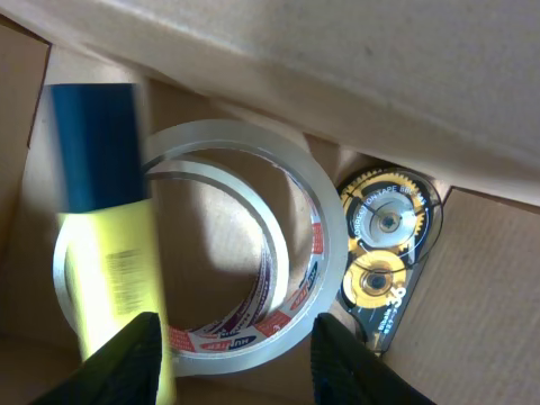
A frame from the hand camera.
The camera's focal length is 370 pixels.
<question>If detections are sorted by top-left-origin y in ascending order, which comes first, the yellow highlighter located at (109, 223) or the tape roll located at (209, 353)?</question>
<answer>The yellow highlighter</answer>
<question>Suppose a haze effect is added that grows stronger toward the bottom of the picture; which of the tape roll located at (209, 353) or the yellow highlighter located at (109, 223) looks hazier?</question>
<answer>The tape roll</answer>
<question>If a robot that mixes up left and right were told to grab the one on the left in this view, which of the yellow highlighter located at (109, 223) or the tape roll located at (209, 353) would it grab?</question>
<answer>The tape roll</answer>
